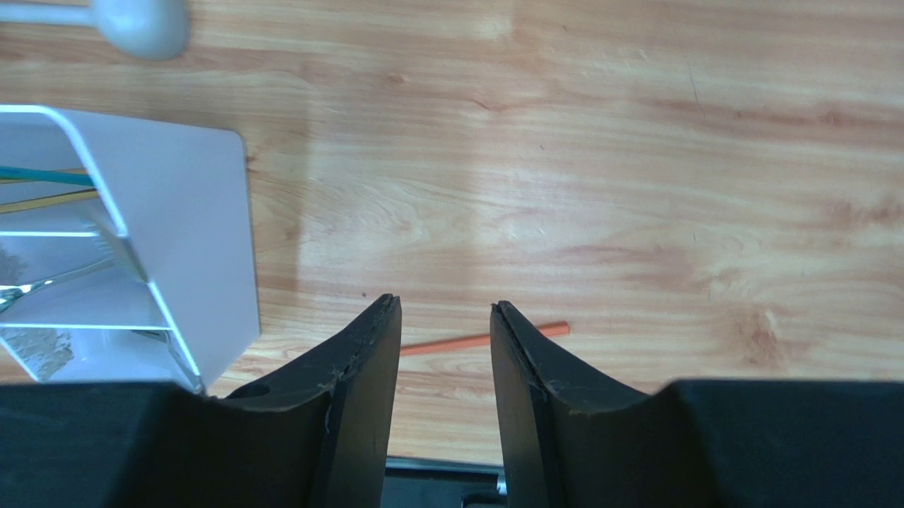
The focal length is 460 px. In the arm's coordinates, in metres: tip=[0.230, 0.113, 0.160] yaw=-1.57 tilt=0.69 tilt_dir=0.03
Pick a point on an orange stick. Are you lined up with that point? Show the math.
Orange stick: at (441, 348)
Going straight down, the gripper lands at: (453, 234)
Offset right in the image: about -0.009 m
Offset up in the image: about -0.078 m
Image right, in the arm's axes = (cos(yaw), sin(yaw)) = (cos(-1.57), sin(-1.57)) = (0.001, -1.000)
Image up, in the arm's axes = (-sin(yaw), cos(yaw)) = (1.000, 0.001)
Move = offset right * image right + offset up * image up = -0.009 * (0.001, -1.000) + (-0.078) * (1.000, 0.001) = (-0.078, 0.009) m
New position = tip + move = (0.230, 0.113) + (-0.078, 0.009) = (0.152, 0.122) m
Length of the move = sqrt((-0.078)^2 + 0.009^2) = 0.079 m
Lined up (within 0.02 m)? 0.079 >= 0.02, so no
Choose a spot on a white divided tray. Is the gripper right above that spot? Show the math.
White divided tray: at (108, 327)
Going straight down, the gripper lands at: (453, 234)
Offset right in the image: about -0.165 m
Offset up in the image: about -0.031 m
Image right, in the arm's axes = (cos(yaw), sin(yaw)) = (cos(-1.57), sin(-1.57)) = (0.001, -1.000)
Image up, in the arm's axes = (-sin(yaw), cos(yaw)) = (1.000, 0.001)
Move = offset right * image right + offset up * image up = -0.165 * (0.001, -1.000) + (-0.031) * (1.000, 0.001) = (-0.031, 0.165) m
New position = tip + move = (0.230, 0.113) + (-0.031, 0.165) = (0.199, 0.278) m
Length of the move = sqrt((-0.031)^2 + 0.165^2) = 0.168 m
Lined up (within 0.02 m)? 0.168 >= 0.02, so no
